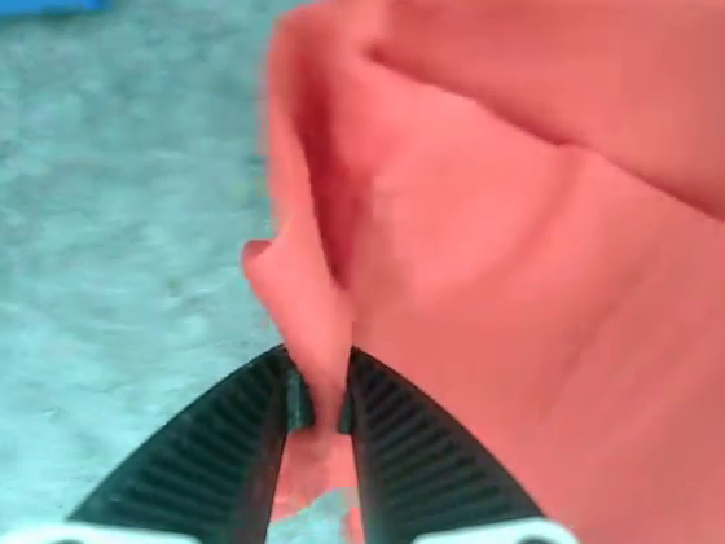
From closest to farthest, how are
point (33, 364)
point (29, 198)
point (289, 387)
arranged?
point (289, 387) → point (29, 198) → point (33, 364)

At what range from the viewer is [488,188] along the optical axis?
13.3 centimetres

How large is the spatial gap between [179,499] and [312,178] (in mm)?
74

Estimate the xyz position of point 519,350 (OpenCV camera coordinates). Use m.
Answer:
(0.041, 0.020, 0.152)

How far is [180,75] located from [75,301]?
2.70 inches

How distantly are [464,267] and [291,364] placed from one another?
4.7 centimetres

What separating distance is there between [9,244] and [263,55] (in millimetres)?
83

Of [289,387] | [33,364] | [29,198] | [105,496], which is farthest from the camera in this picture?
[33,364]

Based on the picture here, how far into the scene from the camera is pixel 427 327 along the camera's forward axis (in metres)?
0.148

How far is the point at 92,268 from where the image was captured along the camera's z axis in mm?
154

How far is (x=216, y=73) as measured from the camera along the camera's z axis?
13.2 centimetres

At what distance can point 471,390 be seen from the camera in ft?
0.515

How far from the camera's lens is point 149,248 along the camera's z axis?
0.495 feet

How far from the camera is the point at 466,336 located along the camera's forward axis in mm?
149

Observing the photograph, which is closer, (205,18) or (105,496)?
(105,496)

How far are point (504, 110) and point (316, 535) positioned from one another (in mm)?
148

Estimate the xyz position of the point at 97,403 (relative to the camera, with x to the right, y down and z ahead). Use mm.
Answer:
(-78, 38, 173)

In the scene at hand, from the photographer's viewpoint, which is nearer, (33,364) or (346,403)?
(346,403)

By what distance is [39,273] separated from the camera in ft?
0.508

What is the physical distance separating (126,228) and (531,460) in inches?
5.04

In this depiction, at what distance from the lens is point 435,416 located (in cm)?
10.6

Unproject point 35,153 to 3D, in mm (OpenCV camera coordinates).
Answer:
(-78, -28, 140)
